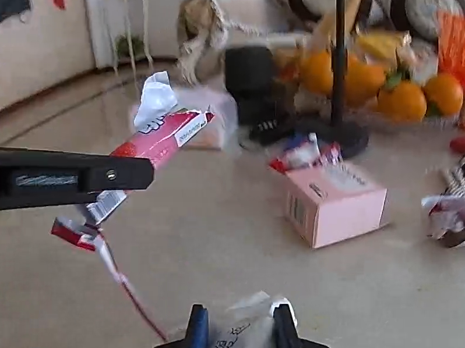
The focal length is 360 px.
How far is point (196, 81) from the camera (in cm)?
153.2
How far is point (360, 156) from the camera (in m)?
0.46
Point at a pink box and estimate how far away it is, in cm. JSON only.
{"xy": [333, 202], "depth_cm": 28.5}
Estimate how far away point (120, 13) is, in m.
2.95
